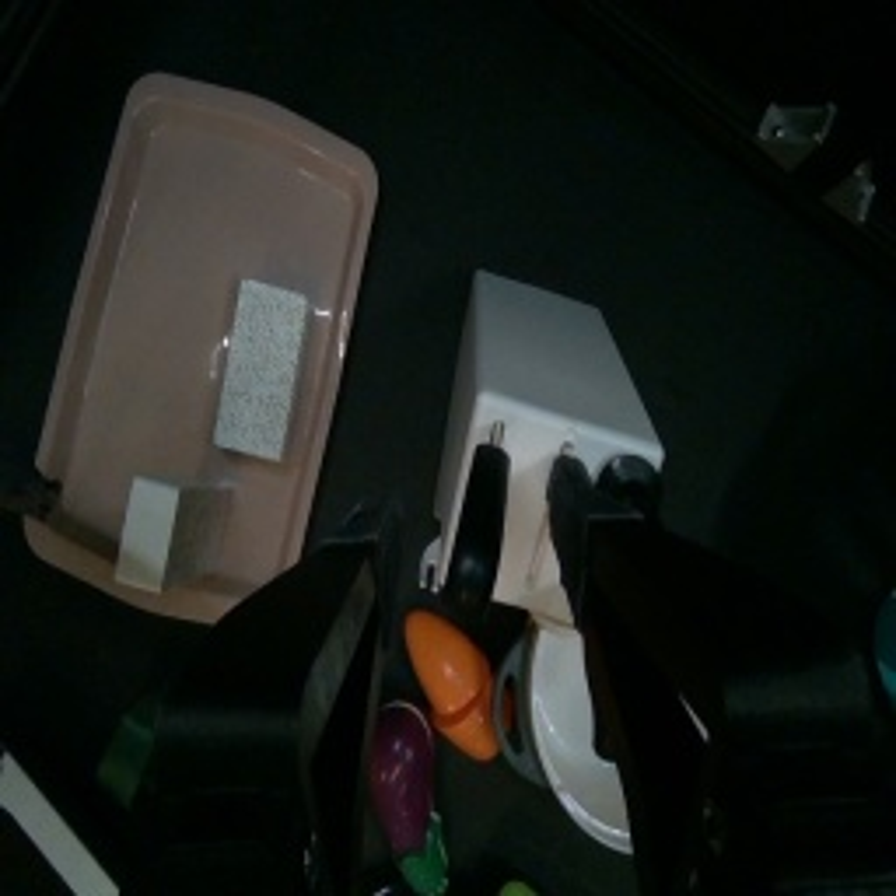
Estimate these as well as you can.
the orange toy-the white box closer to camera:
The white box.
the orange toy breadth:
3.6 centimetres.
